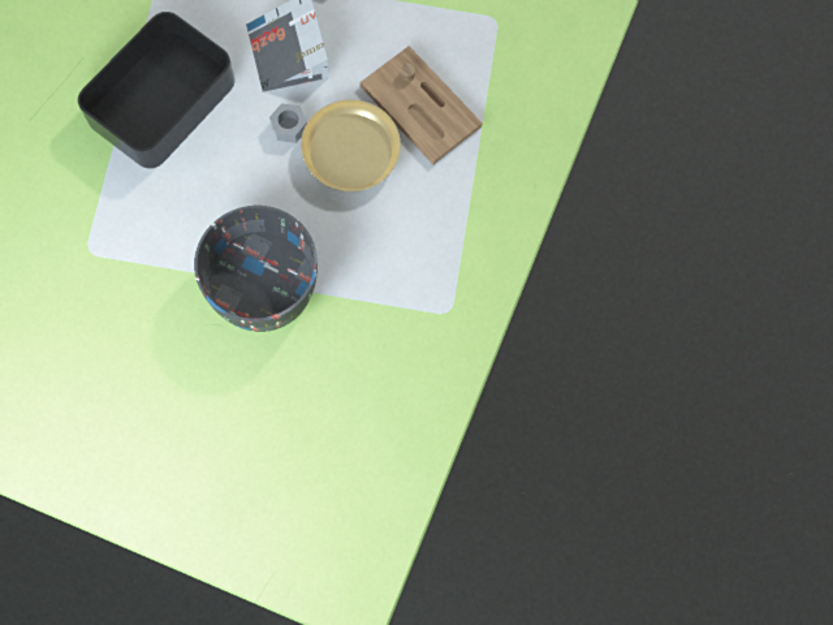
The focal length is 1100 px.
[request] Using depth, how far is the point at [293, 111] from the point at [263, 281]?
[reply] 173 mm
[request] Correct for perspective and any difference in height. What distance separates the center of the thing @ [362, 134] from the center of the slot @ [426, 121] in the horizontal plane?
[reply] 79 mm
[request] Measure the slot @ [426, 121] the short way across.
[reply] 14 mm
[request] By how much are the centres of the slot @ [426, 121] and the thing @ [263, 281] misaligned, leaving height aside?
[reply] 226 mm
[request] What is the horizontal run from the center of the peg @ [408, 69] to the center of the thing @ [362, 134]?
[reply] 97 mm
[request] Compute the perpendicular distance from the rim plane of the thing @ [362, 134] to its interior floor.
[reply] 14 mm
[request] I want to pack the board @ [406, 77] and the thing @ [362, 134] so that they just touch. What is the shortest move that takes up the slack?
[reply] 7 mm
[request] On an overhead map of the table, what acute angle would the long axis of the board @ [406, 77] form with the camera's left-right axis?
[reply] 49°
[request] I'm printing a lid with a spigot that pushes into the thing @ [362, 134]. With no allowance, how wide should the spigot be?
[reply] 94 mm
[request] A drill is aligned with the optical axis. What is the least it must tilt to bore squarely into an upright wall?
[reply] 73°
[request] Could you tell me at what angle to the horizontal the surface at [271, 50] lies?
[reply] 29°
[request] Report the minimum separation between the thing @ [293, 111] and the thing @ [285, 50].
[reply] 25 mm
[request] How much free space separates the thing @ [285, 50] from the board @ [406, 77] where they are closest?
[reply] 32 mm
